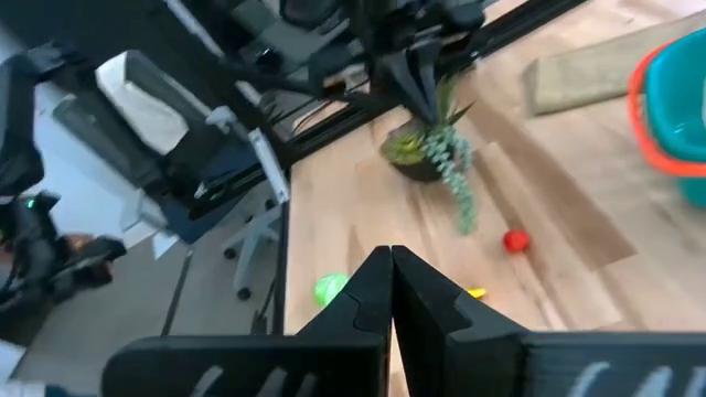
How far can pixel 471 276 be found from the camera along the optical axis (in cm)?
39.9

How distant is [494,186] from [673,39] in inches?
11.51

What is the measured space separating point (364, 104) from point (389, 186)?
0.21 metres

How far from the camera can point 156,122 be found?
172.3 cm

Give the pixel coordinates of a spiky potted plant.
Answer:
(435, 149)

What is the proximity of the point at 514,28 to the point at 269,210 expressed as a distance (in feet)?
5.44

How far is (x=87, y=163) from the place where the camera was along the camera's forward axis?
264.3cm

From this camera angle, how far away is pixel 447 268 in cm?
42.0

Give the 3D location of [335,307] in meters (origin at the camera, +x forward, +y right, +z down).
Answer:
(0.068, -0.005, 0.020)

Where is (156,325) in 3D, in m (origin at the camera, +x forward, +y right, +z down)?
(2.262, -1.304, 0.805)

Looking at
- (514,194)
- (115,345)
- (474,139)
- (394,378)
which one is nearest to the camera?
(394,378)

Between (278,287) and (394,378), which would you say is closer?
(394,378)

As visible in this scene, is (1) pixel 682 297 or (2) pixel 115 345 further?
(2) pixel 115 345

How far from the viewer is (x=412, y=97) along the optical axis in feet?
1.13

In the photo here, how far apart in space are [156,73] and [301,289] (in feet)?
5.48

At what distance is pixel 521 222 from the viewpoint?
16.12 inches

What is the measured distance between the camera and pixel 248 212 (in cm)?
217.7

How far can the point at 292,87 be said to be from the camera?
0.66 meters
